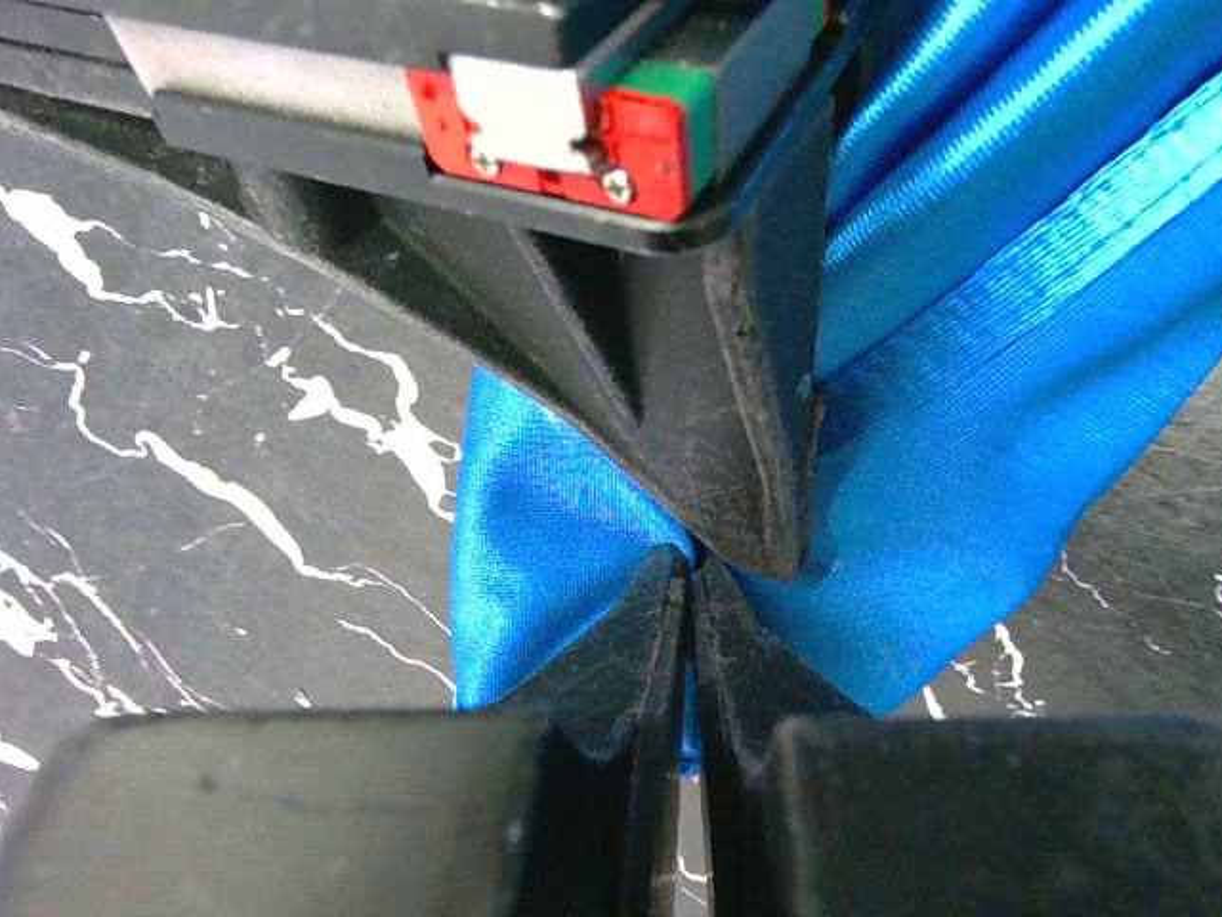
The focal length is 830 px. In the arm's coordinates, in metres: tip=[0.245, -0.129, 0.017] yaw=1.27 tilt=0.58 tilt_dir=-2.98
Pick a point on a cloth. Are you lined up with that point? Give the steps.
Cloth: pixel (1112, 157)
Spot straight below the gripper: (698, 549)
Gap right in the image: about 0.056 m
Gap up in the image: about 0.069 m
Image right, in the arm's axes = (cos(yaw), sin(yaw)) = (cos(1.27), sin(1.27)) = (0.296, 0.955)
Image up, in the arm's axes = (-sin(yaw), cos(yaw)) = (-0.955, 0.296)
Move = gap right * image right + gap up * image up = 0.056 * (0.296, 0.955) + 0.069 * (-0.955, 0.296) = (-0.049, 0.074) m
New position = tip + move = (0.245, -0.129) + (-0.049, 0.074) = (0.196, -0.055) m
Length of the move = sqrt((-0.049)^2 + 0.074^2) = 0.089 m
Lined up (within 0.02 m)? 0.089 >= 0.02, so no
